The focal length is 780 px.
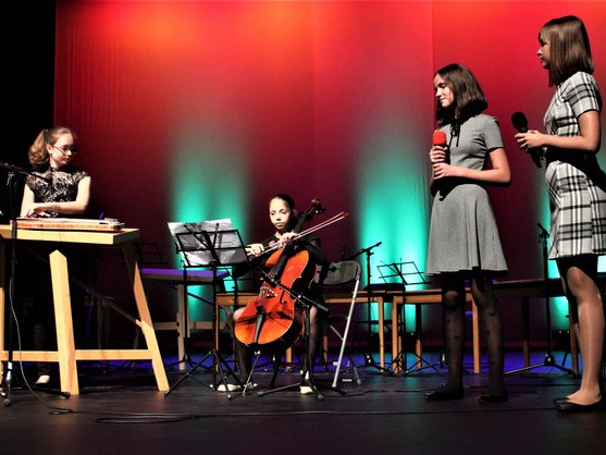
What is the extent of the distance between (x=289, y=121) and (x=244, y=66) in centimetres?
81

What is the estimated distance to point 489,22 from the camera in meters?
8.90

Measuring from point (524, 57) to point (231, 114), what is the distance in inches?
134

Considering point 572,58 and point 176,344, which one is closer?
point 572,58

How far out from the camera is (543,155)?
10.1ft

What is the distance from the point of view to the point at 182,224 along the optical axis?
13.3 feet

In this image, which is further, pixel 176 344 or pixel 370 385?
pixel 176 344

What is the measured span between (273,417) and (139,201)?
6191 mm

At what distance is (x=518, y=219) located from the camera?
28.9ft

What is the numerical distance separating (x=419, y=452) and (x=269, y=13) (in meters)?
7.51

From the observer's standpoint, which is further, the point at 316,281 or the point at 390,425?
the point at 316,281

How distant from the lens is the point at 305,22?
893cm

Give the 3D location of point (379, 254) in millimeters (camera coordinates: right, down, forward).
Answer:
(859, 301, 8783)

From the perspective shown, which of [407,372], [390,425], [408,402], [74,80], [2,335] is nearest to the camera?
[390,425]

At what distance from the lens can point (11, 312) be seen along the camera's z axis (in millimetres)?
3394

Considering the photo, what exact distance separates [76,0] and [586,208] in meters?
7.35

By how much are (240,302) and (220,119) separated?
3.49 metres

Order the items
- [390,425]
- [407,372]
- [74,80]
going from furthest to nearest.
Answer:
1. [74,80]
2. [407,372]
3. [390,425]

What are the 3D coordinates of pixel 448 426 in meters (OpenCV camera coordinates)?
(0.48, 0.65, 2.55)

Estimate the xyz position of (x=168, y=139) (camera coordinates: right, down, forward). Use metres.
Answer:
(-1.53, -0.99, 8.81)

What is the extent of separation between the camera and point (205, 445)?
87.4 inches

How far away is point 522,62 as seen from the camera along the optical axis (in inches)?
349

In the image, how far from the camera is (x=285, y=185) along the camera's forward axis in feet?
29.1
